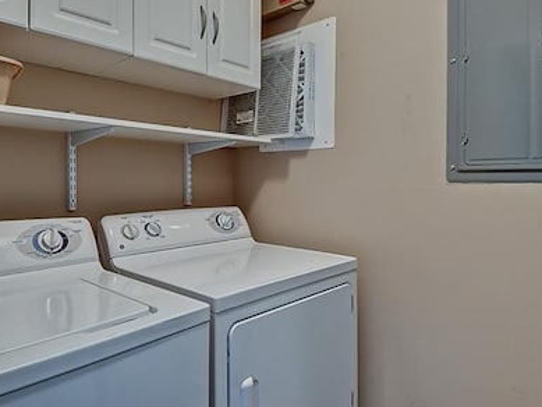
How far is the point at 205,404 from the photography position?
1.02m

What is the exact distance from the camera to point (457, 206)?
1547 mm

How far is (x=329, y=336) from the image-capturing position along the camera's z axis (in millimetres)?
1468

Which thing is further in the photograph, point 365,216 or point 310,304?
point 365,216

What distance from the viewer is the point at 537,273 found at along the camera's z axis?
4.65ft

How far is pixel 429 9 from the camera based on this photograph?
1.56 meters

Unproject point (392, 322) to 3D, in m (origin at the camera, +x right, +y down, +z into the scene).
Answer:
(0.47, 0.47, 1.73)

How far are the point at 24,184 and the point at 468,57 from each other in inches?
64.7

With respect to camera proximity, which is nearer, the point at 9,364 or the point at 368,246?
the point at 9,364

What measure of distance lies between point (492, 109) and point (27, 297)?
1.52 m

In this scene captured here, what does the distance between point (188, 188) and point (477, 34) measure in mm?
1329

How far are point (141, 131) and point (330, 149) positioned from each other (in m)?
0.82

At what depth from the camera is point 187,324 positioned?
97 centimetres

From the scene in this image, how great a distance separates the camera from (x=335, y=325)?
4.91 feet

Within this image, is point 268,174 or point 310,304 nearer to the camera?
point 310,304

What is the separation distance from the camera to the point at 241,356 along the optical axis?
1.14 m

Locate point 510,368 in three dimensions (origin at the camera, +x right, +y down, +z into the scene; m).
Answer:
(0.78, 0.54, 1.48)

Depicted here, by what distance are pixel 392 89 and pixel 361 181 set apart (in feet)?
1.27

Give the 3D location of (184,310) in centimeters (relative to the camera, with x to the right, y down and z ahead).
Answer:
(-20, 25, 98)

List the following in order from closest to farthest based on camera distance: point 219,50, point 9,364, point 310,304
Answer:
point 9,364 < point 310,304 < point 219,50

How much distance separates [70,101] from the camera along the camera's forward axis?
5.14 ft

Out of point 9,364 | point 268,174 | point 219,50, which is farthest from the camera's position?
point 268,174

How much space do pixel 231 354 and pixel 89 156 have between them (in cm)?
101
